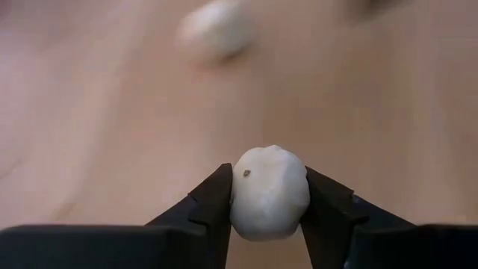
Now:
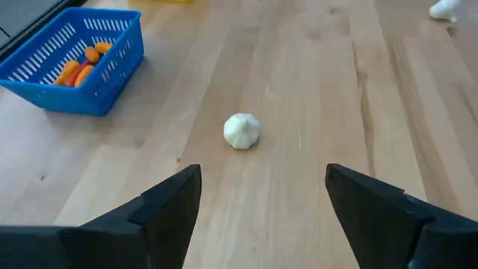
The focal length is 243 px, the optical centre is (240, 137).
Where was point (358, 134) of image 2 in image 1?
[393, 50]
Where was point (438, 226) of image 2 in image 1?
on the gripper
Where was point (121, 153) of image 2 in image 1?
[37, 41]
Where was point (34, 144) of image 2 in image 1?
out of view
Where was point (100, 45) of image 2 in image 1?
out of view
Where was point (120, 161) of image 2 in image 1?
[36, 53]
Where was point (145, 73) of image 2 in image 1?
out of view
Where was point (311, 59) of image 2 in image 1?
out of view
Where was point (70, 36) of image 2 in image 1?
out of view
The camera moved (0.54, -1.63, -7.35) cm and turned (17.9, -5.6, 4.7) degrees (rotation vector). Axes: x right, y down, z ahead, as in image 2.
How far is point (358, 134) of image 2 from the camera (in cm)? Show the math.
In image 1: (393, 50)
Lens distortion: small
With the camera's turn undone = (393, 50) rotated by (-17.9, 5.6, -4.7) degrees = (411, 114)
Shift in x = 411 - 358 = 53 px
Pixels from centre = 411 - 240 = 171 px
Depth = (focal length · move right - pixels from centre · move ahead) / shift = (243 · 0.54 - 171 · (-7.35)) / 53 = (131.22 - (-1256.85)) / 53 = 1388.07 / 53 = 26.2 cm
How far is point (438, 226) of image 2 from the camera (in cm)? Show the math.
In image 1: it moves with the camera, so can't triangulate
Estimated depth ≈ 5.7 cm
